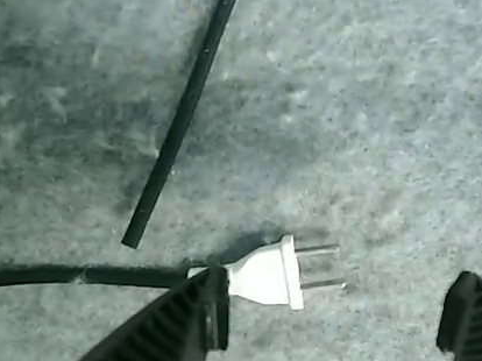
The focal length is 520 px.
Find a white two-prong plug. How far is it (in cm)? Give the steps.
Location: (266, 277)
Opposite edges: (272, 244), (300, 308)
Size in pixels = sqrt((300 - 272)^2 + (308 - 244)^2) = 70 px
True size ≈ 2.4 cm
Distance = focal length * true size / size in pixels = 520 * 2.4 / 70 = 17.8 cm
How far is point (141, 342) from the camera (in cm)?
9.9
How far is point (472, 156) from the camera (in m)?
0.176
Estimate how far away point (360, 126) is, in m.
0.176
